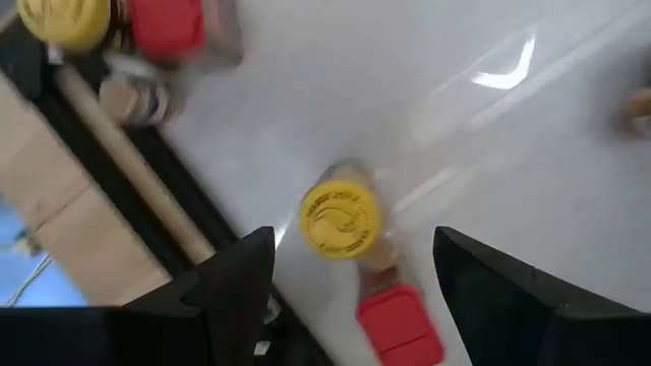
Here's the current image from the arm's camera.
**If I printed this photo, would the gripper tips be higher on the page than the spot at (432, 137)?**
No

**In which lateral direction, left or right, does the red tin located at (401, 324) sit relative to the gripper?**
Right

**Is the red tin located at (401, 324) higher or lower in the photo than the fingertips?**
Lower

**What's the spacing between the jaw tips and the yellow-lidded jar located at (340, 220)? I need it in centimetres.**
About 6.9 cm

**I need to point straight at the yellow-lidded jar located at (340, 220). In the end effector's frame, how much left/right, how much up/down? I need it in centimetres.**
Left by 0.4 cm, down by 2.3 cm

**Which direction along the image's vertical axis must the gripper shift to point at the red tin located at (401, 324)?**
Down

